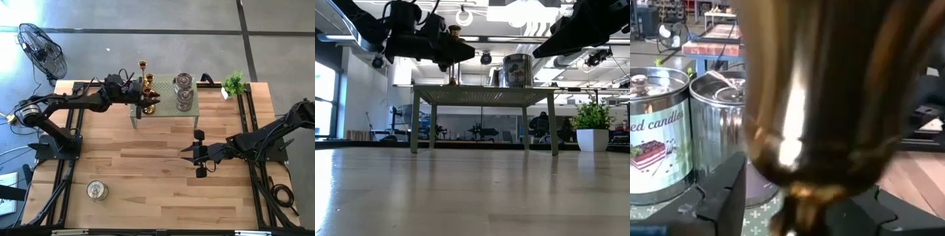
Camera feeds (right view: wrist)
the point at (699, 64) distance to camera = 157 centimeters.
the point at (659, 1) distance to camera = 430 centimeters.
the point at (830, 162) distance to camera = 6 centimeters.
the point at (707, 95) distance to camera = 20 centimeters.
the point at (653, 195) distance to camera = 20 centimeters.
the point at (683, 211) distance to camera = 6 centimeters.
